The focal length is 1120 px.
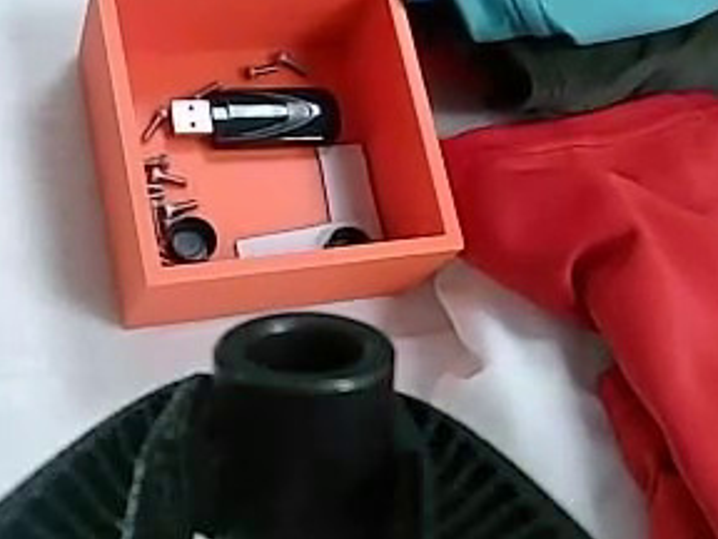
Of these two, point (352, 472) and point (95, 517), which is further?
point (352, 472)

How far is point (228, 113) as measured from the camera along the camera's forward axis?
14.81 inches

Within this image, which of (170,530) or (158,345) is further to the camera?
(158,345)

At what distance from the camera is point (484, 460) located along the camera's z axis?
0.408ft

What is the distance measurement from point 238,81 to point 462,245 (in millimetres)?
104

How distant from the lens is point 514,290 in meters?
0.357

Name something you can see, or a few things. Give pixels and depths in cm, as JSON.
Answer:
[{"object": "orange bin", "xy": [268, 138], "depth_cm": 38.1}, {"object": "black sleeve", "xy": [302, 512], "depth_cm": 13.2}]

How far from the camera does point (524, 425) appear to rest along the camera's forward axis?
337 mm

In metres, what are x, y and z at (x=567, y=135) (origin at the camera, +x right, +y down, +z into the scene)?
(0.073, -0.047, 0.395)

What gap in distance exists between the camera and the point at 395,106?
0.374 metres

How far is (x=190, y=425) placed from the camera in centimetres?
13.4

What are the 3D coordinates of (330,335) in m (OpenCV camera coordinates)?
(-0.004, 0.008, 0.144)

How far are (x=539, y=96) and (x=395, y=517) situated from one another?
27.3 centimetres

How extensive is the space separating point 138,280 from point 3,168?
0.073m

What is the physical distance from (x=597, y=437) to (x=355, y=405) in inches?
8.69

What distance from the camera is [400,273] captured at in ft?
1.188

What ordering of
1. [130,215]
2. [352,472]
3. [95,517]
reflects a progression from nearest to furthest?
[95,517]
[352,472]
[130,215]

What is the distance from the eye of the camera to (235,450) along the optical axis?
132 mm
